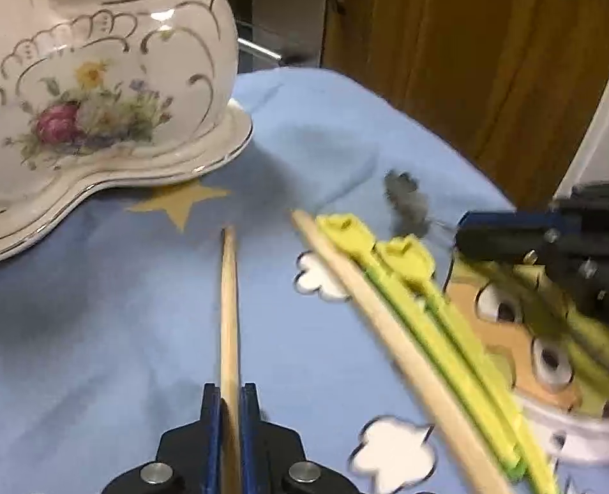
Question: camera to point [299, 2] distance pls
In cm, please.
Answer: 57.7 centimetres

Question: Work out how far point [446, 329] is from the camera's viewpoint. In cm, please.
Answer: 15.2 centimetres

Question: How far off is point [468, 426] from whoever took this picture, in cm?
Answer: 12.6 centimetres

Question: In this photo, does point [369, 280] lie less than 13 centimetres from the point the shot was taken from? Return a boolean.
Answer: False

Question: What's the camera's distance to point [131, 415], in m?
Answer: 0.113 metres

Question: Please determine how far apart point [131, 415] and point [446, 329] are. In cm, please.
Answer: 12.5 centimetres

